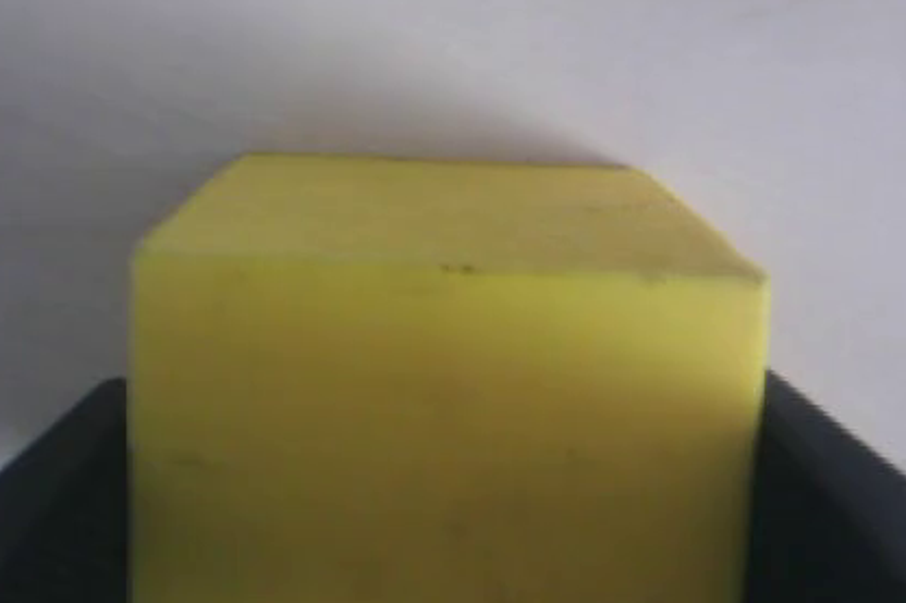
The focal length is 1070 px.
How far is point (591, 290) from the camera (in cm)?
9.7
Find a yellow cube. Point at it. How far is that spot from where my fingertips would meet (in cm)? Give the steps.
Where the fingertips would meet: at (432, 457), depth ~ 12.0 cm
Yellow cube: at (449, 397), depth ~ 9.7 cm
Ahead = object depth - fingertip depth = 9.7 - 12.0 = -2.3 cm
Right of the fingertips ~ 0.1 cm
Down from the fingertips ~ -1.2 cm
Total distance = sqrt(ahead**2 + right**2 + down**2) = sqrt((-2.3)**2 + 0.1**2 + (-1.2)**2) = 2.6 cm
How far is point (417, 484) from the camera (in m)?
0.097
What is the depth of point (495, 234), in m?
0.111
